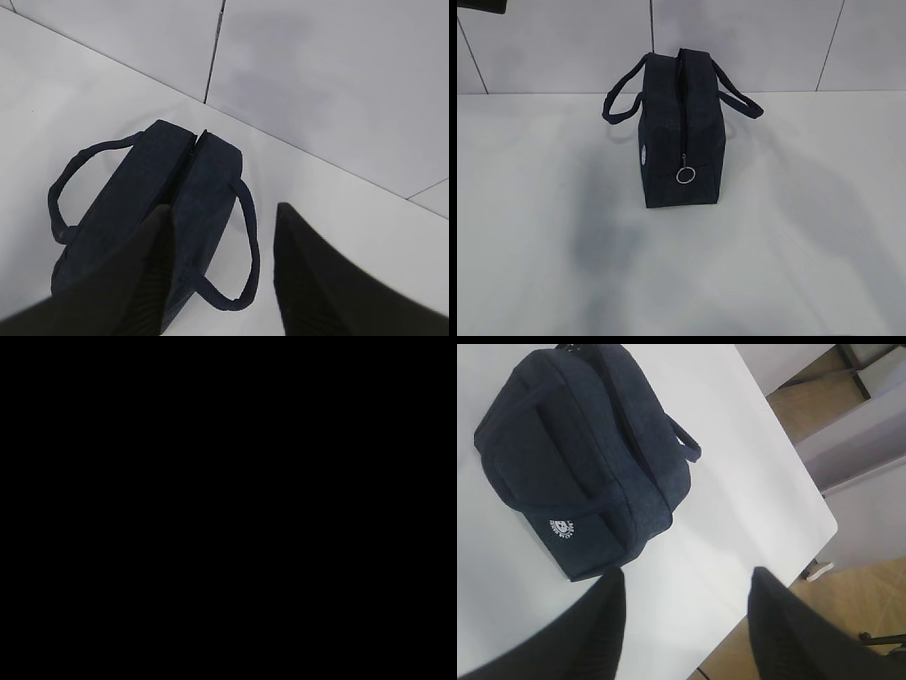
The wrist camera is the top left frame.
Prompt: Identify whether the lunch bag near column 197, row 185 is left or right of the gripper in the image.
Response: left

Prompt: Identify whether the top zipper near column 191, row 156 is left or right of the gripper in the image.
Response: left

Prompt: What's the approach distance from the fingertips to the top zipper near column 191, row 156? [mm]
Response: 266 millimetres

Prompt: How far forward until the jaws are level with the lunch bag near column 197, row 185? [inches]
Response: 9.0 inches

